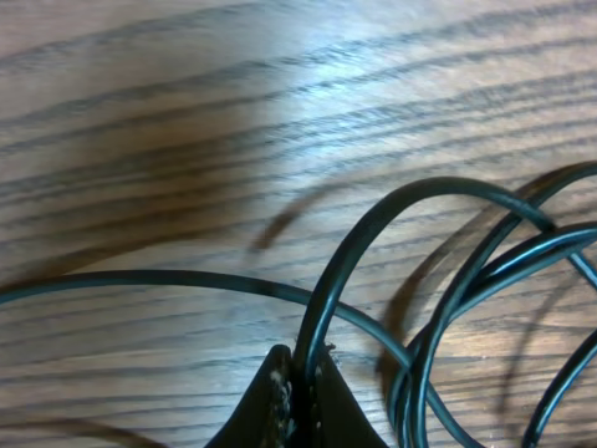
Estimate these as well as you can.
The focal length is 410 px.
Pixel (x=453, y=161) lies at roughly 5.0 in from the camera.
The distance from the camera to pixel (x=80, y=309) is 4.8 in.
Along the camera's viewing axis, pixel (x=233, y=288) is 4.9 in out.
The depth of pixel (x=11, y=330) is 4.7 in.
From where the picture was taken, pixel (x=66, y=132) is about 4.3 in away.
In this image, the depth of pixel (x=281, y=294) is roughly 5.0 in.
